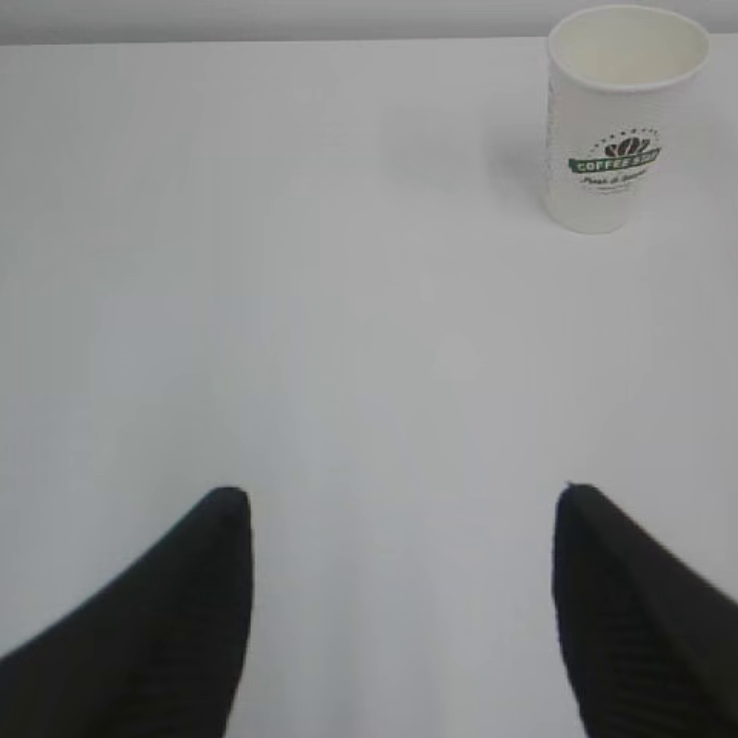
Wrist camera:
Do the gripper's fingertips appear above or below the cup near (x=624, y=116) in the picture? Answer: below
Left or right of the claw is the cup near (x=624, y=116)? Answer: right
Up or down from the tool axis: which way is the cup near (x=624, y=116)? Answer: up
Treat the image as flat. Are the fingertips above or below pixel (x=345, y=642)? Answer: above
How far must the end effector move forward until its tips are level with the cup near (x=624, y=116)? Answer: 333 mm
